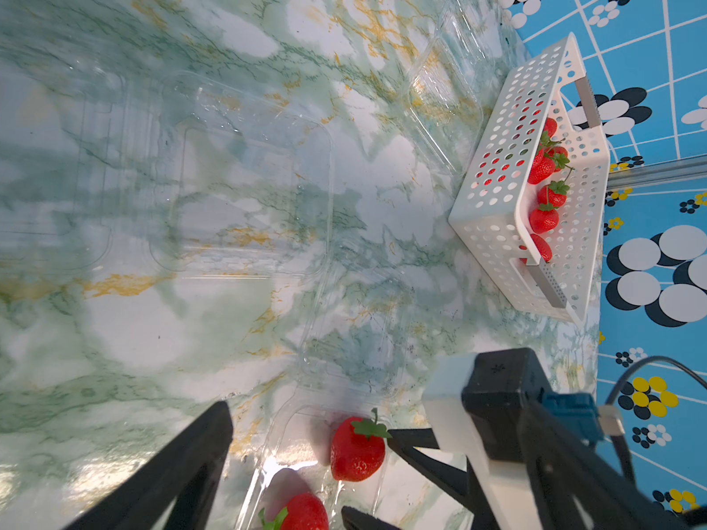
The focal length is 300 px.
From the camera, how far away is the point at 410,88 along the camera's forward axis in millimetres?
291

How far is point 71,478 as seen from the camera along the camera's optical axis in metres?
0.158

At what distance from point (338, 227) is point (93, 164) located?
0.150 metres

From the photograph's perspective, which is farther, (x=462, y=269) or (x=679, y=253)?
(x=679, y=253)

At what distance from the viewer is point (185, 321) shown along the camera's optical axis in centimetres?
18.3

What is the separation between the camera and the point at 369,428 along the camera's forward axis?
8.93 inches

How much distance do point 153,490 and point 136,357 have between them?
125mm

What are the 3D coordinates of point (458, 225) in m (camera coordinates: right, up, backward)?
(0.117, 0.041, -0.318)

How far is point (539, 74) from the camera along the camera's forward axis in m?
0.347

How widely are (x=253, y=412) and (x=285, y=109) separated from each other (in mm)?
199

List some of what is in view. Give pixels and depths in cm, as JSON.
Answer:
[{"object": "container", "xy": [294, 440], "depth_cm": 22.3}]

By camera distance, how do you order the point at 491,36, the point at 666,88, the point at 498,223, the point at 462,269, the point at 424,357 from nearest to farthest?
the point at 498,223 < the point at 424,357 < the point at 462,269 < the point at 491,36 < the point at 666,88

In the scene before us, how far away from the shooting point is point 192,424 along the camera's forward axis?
8.4cm

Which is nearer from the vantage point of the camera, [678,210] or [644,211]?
[678,210]

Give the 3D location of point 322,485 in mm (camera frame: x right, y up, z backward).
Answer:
(-22, -157, -238)

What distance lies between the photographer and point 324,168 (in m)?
0.235

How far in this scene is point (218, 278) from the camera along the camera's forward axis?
0.630 feet

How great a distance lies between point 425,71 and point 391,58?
0.050m
